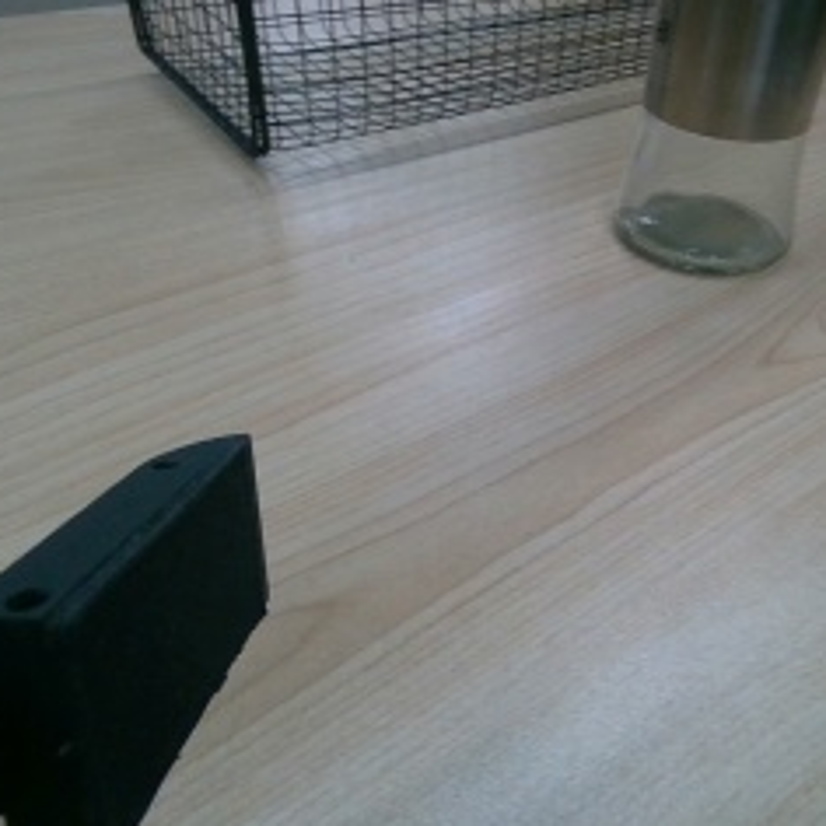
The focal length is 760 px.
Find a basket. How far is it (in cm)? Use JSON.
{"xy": [306, 71], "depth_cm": 37.7}
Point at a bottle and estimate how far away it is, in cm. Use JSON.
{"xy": [705, 218], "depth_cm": 24.9}
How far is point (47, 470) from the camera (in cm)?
17.7
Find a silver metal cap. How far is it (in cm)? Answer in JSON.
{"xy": [740, 57], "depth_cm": 21.6}
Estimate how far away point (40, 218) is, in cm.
26.1
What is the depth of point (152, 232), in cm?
25.8
